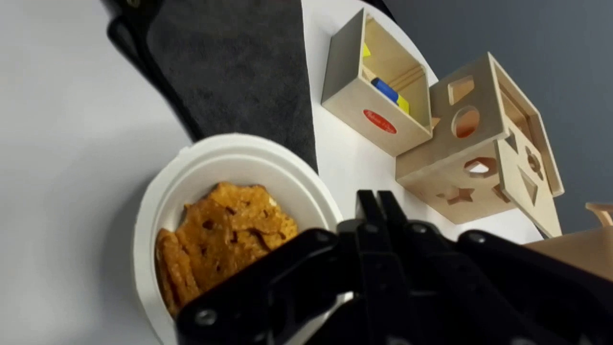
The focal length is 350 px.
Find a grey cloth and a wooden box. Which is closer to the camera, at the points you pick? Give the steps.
Grey cloth: pixel (224, 61), depth ≈ 32.3 cm
Wooden box: pixel (396, 130), depth ≈ 42.6 cm
Comparison: 32.3 < 42.6
Closer to the camera: grey cloth
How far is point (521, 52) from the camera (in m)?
1.204
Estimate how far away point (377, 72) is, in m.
0.513
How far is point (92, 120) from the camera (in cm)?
23.8
